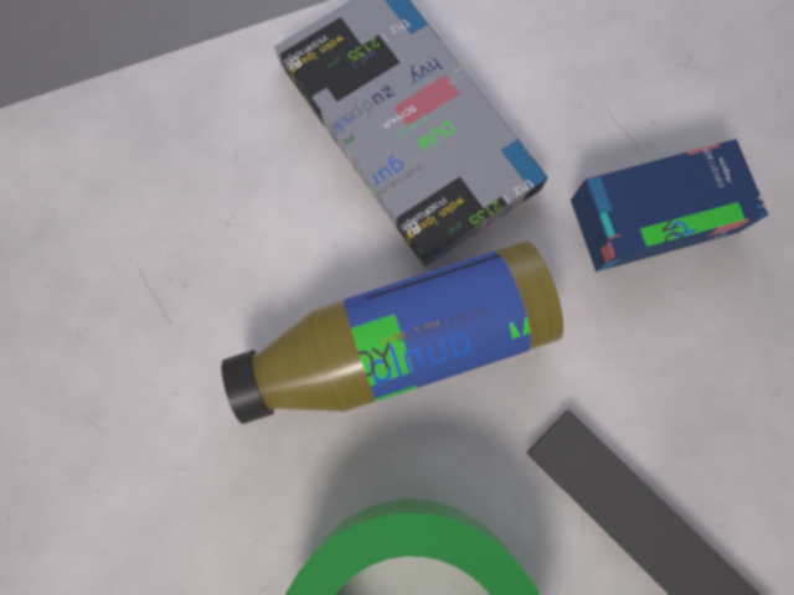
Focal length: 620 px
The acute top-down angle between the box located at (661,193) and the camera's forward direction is 79 degrees.
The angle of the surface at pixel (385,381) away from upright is 41 degrees.
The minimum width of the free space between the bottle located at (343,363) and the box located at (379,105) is 0.9 cm.
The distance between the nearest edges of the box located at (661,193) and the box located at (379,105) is 1.5 cm.
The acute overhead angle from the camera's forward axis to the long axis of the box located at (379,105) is 29 degrees.
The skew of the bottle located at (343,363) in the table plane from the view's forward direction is 77 degrees.
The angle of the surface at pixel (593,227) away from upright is 0 degrees.
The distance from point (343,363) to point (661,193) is 16.4 cm.
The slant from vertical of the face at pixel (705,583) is 90 degrees.
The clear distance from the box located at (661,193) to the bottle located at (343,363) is 3.5 cm.
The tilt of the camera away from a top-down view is 12 degrees.
